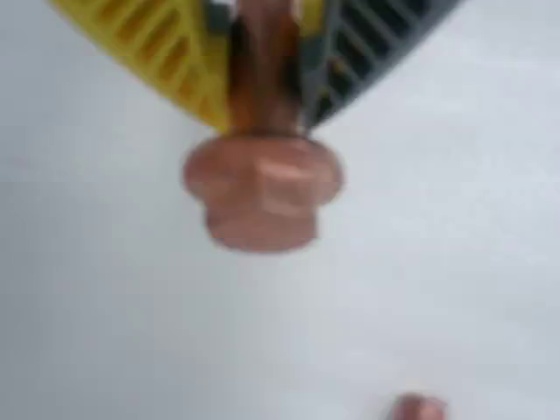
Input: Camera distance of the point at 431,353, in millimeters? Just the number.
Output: 185
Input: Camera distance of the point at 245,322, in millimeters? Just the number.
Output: 182
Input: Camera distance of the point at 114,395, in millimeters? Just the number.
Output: 188
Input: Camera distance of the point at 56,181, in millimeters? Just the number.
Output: 170
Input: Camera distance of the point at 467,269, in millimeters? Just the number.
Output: 178
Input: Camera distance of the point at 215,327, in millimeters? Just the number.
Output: 182
